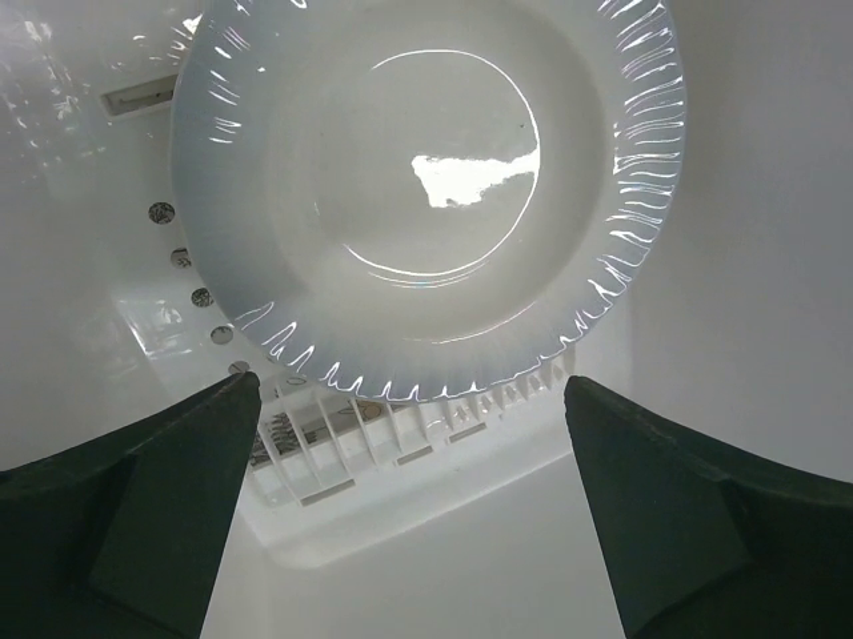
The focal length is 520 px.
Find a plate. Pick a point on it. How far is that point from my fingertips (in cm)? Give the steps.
Where the fingertips would meet: pixel (411, 387), depth ≈ 14.9 cm
Plate: pixel (424, 189), depth ≈ 21.5 cm
Forward = object depth − fingertip depth = 21.5 − 14.9 = 6.6 cm
Right of the fingertips ≈ 0.5 cm
Down from the fingertips ≈ -7.3 cm
Total distance = √(forward² + right² + down²) = √(6.6² + 0.5² + (-7.3)²) = 9.9 cm
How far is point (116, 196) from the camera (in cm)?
18.7
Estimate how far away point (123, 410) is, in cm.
19.5
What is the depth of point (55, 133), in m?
0.174
